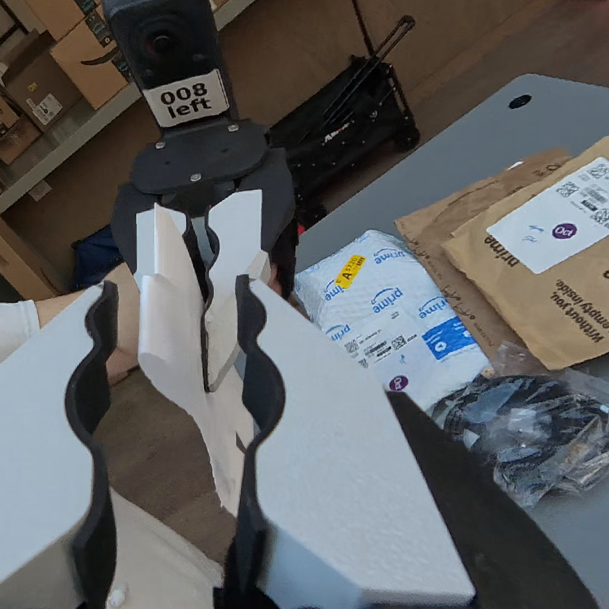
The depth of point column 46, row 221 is 2727 mm.
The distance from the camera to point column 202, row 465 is 2032 mm.
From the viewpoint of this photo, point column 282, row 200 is 248 mm away.
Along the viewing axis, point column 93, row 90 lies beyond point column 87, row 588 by 2284 mm.
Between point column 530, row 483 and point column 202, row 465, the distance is 1664 mm.
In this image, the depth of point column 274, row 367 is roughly 101 mm.
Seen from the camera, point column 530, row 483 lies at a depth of 558 mm.
